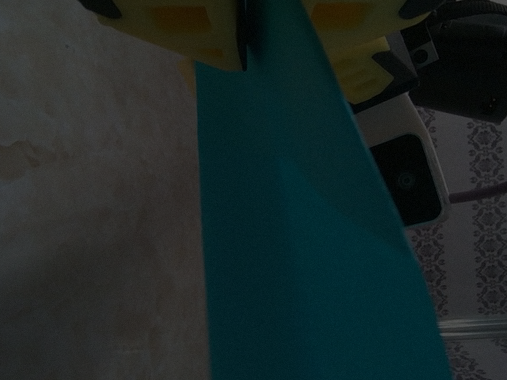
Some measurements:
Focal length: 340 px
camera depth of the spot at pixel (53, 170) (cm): 27.7
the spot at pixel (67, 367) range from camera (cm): 27.1
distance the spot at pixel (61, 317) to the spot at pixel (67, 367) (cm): 4.0
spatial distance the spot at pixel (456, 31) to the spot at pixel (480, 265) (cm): 72.2
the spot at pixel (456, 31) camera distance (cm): 20.1
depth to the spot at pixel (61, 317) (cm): 27.1
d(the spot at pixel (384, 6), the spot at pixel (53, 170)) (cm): 28.6
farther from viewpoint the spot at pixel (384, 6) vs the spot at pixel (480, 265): spot at pixel (480, 265)
